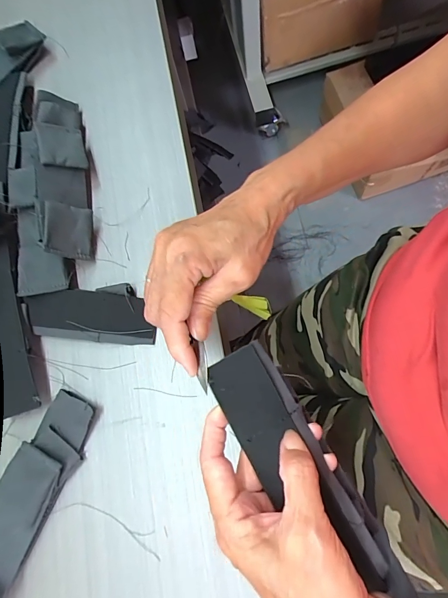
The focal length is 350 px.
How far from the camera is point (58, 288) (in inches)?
13.15

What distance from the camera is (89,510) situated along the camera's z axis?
296 millimetres

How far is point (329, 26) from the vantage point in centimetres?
102.3

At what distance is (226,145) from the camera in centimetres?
108.8

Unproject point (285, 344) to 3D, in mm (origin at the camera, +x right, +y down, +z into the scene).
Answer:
(81, 59, 458)

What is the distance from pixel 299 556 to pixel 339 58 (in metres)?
1.351

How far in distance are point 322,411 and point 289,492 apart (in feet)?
0.802

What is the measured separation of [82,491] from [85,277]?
196mm

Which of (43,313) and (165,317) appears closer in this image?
(165,317)

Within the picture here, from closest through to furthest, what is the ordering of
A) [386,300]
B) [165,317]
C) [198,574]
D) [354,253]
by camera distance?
[165,317], [198,574], [386,300], [354,253]

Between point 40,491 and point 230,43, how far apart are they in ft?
4.669

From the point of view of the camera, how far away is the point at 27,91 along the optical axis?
1.416 ft

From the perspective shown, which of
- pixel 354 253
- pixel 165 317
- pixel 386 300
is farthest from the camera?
pixel 354 253

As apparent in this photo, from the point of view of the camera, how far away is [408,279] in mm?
315

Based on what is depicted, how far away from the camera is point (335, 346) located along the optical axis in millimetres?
392

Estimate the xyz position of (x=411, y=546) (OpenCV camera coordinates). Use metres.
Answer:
(0.170, 0.223, 0.315)

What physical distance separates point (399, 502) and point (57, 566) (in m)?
0.302

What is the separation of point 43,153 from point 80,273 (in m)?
0.124

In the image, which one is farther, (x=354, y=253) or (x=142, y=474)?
(x=354, y=253)

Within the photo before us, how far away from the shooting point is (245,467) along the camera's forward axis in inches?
9.01

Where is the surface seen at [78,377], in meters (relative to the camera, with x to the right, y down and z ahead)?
(-0.137, 0.074, 0.328)

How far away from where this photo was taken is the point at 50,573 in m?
0.286

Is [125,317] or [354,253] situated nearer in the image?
[125,317]
